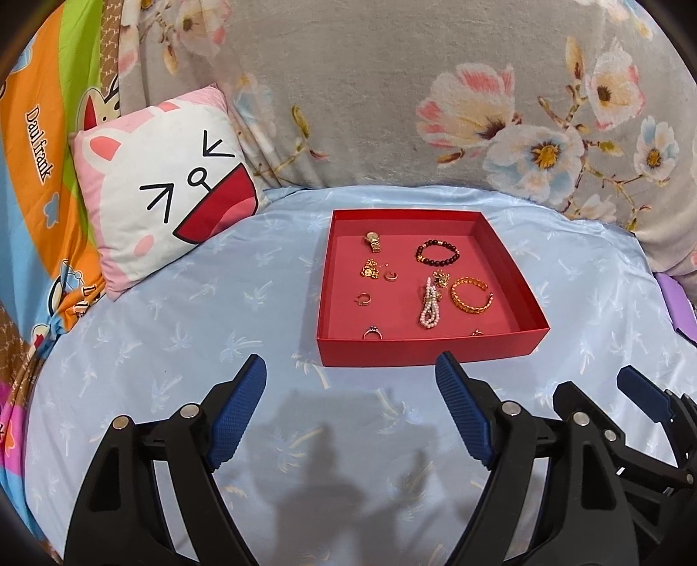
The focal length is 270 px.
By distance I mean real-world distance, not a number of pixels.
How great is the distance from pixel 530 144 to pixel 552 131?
0.056m

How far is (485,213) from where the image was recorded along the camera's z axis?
0.425 metres

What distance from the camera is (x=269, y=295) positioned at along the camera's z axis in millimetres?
340

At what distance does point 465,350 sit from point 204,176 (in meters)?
0.465

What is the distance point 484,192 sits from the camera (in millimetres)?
453

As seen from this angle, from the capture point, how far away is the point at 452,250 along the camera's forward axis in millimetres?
392

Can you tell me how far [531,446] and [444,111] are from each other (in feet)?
1.583

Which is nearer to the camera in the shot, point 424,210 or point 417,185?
point 424,210

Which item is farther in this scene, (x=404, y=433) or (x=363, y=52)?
(x=363, y=52)

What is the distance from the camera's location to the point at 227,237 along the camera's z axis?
1.428ft

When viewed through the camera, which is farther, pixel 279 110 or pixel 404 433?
pixel 279 110

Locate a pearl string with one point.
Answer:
[429, 304]

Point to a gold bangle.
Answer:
[471,295]

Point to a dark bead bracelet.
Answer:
[437,254]

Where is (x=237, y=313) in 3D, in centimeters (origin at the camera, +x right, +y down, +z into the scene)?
(-14.0, 3.8, 31.6)

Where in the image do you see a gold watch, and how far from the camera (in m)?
(373, 240), 0.397 m

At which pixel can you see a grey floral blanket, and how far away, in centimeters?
(435,87), 34.1 centimeters

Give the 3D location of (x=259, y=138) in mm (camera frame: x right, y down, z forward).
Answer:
(-190, -307, 489)

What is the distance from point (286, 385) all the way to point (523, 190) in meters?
0.552

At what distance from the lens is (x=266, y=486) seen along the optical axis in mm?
167

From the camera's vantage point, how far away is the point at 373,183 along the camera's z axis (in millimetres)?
530

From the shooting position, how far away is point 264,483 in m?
0.169

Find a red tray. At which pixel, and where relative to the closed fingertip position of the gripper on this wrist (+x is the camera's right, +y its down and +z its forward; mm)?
[429,352], offset (76, 30, 108)
